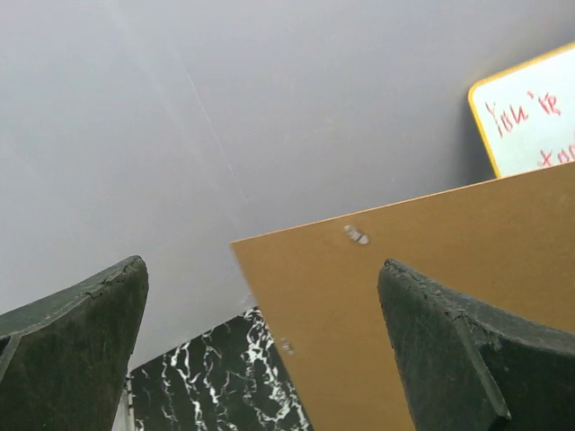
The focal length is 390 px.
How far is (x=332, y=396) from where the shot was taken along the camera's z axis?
16.11 inches

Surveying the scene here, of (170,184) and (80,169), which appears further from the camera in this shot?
(170,184)

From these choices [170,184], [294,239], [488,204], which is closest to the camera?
[488,204]

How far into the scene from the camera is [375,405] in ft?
1.289

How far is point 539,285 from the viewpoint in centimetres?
29.6

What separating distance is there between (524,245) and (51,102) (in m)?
0.499

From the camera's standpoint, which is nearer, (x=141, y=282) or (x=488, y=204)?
(x=141, y=282)

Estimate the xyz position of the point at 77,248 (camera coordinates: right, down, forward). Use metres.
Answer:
(-0.306, 0.048, 0.548)

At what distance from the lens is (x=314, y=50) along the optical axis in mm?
530

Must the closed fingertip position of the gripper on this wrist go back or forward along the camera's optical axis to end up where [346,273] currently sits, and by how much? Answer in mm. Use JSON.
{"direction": "forward", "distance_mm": 198}

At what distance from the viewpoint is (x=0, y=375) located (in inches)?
2.55

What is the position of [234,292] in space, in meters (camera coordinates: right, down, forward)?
(-0.100, 0.143, 0.720)

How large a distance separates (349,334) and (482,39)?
51.6cm

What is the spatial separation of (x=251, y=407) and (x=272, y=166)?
38.8cm

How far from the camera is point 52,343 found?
0.081 metres

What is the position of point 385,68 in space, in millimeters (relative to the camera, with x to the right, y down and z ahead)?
(145, -217, 581)

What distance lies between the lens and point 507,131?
2.128 feet

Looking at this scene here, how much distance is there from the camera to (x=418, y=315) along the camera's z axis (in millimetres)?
113

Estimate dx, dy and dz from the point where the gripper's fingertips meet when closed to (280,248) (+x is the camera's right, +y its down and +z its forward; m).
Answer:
(0.003, 0.011, 0.212)

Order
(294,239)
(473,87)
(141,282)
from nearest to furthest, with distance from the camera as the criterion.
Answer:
(141,282), (294,239), (473,87)

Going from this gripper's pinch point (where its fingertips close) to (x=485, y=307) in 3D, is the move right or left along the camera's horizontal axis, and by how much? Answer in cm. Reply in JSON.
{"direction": "right", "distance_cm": 6.0}

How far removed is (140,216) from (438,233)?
1.385 feet

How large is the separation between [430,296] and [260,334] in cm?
63.8

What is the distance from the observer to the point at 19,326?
0.077 metres

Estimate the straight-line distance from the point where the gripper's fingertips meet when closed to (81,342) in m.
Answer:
0.070

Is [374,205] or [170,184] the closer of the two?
[170,184]

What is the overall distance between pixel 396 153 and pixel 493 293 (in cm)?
40.8
